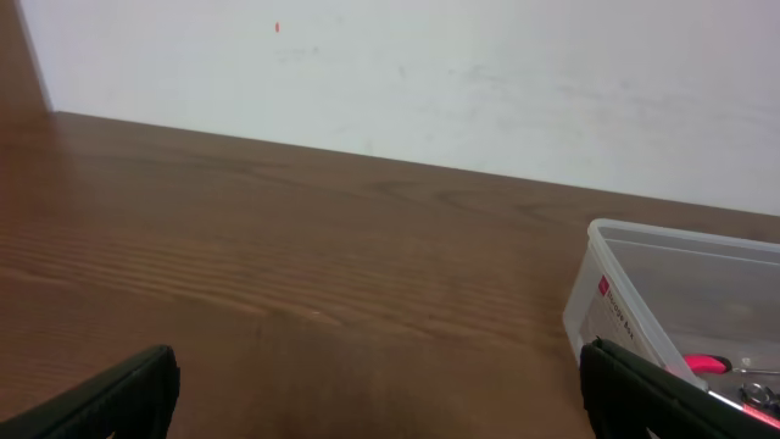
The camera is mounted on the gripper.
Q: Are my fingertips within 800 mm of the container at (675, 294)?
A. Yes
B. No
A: A.
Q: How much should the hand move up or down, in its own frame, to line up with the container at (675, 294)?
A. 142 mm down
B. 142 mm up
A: A.
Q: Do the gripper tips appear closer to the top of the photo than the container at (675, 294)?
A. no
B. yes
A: A.
